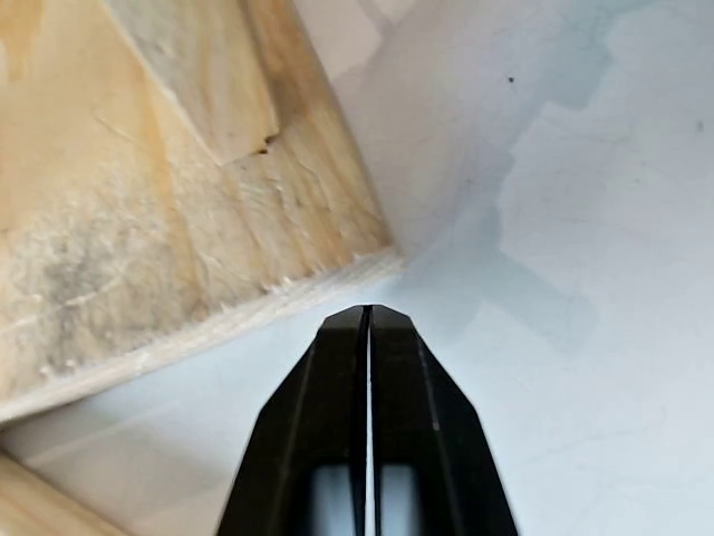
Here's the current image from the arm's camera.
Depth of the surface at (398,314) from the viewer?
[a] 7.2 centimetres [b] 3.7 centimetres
[a]
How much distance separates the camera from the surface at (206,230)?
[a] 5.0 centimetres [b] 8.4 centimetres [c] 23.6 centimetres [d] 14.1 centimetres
[b]
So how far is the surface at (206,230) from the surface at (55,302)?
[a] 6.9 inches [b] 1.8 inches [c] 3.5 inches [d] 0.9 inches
[b]
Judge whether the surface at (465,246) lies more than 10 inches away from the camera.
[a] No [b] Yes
[a]
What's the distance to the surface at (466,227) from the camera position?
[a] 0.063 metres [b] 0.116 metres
[b]
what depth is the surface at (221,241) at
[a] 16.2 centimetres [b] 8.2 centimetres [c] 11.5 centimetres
[b]
